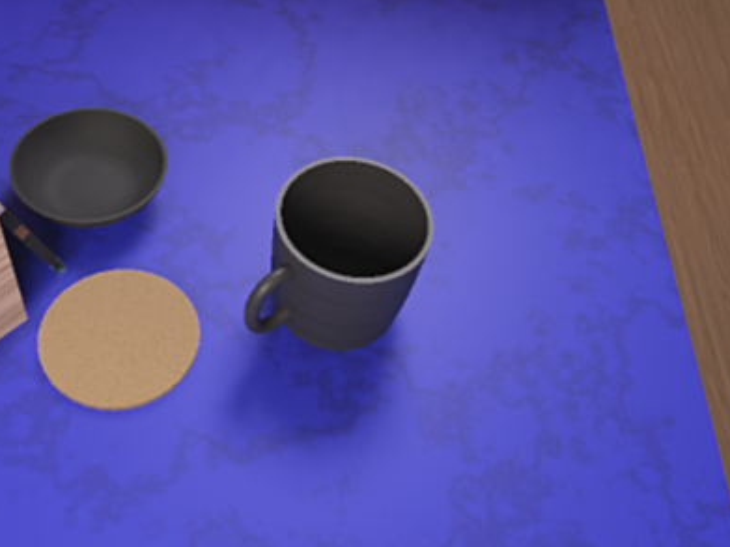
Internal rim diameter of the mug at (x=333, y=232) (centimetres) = 9
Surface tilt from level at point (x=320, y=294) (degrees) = 89
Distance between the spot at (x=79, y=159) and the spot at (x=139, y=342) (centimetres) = 16
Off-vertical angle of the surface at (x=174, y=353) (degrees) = 90
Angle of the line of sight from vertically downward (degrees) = 36
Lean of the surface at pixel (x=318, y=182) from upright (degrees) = 1
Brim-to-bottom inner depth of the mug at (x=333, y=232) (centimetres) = 9
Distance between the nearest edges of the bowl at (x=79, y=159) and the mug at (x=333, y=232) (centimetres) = 9
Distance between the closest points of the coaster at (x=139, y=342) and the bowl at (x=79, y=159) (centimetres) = 3
